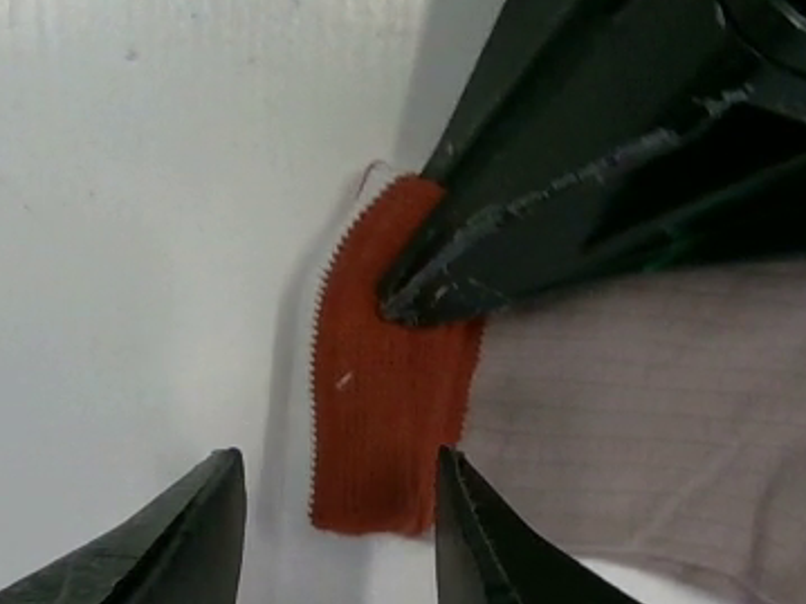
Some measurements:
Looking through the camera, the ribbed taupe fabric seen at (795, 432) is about 20.3 centimetres away.
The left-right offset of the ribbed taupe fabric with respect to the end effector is 10.4 centimetres to the right.
